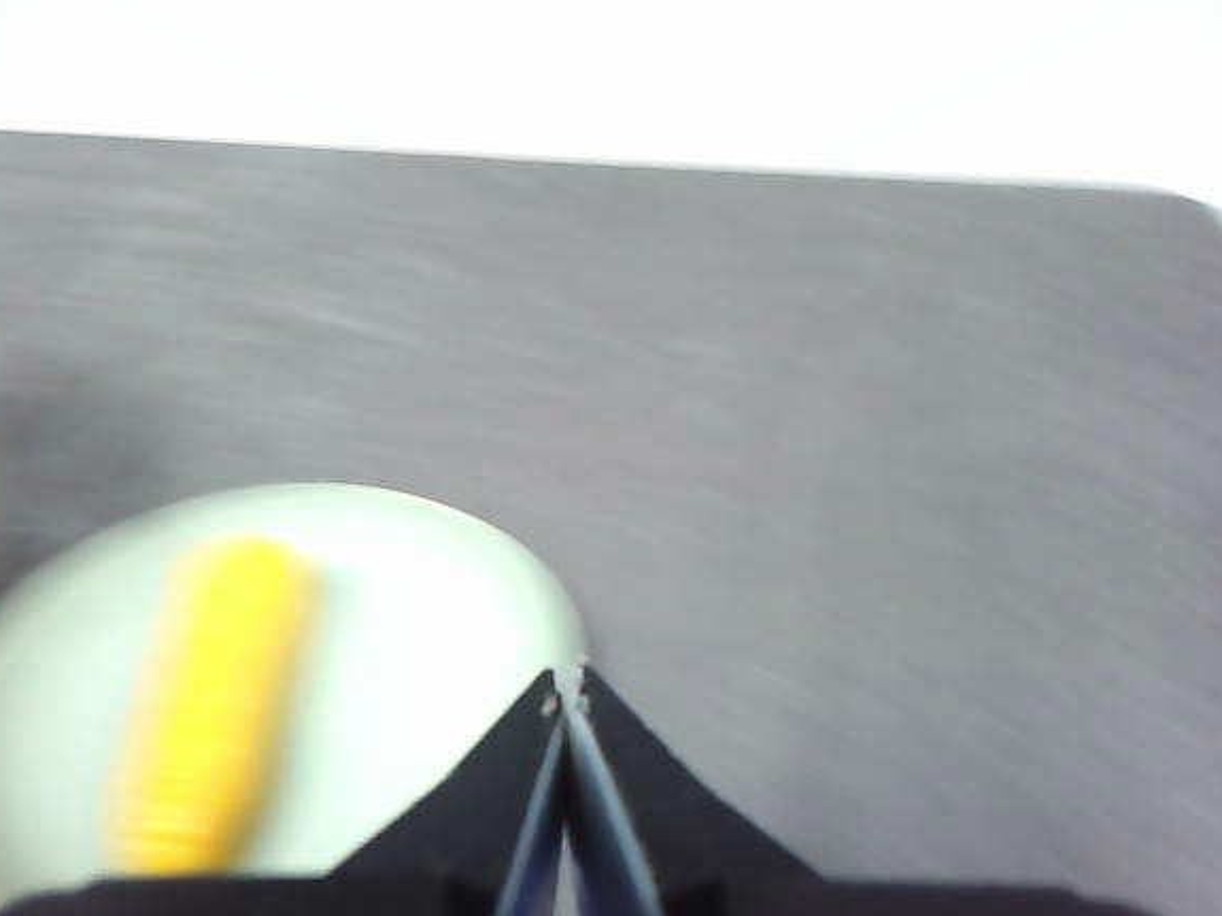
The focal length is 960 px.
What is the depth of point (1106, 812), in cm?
30.4
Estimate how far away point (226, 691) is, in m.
0.293
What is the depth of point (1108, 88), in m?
0.664
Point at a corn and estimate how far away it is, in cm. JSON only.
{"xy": [194, 774], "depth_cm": 27.2}
